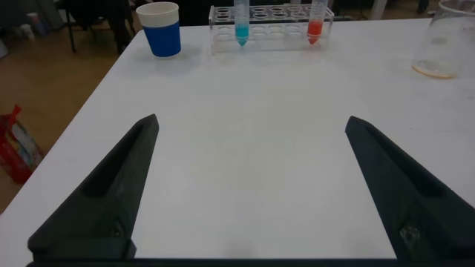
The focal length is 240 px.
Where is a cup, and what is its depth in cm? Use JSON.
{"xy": [162, 39], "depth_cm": 45.2}
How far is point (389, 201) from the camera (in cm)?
10.4
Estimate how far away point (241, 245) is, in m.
0.217
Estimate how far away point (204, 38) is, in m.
0.556
